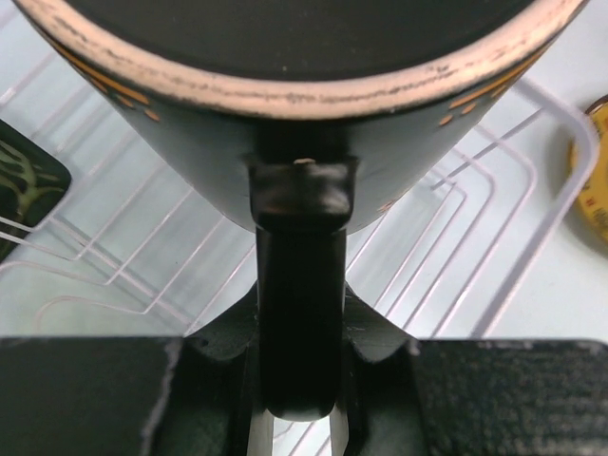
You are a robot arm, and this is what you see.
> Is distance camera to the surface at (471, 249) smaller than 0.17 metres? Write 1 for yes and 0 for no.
0
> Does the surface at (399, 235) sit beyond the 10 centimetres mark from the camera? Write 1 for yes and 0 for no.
1
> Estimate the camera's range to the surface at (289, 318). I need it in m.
about 0.071 metres
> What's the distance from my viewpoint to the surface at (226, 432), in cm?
about 6.3 centimetres
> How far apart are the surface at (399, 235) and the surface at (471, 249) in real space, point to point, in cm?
about 5.9 centimetres
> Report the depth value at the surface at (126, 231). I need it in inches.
about 10.5 inches
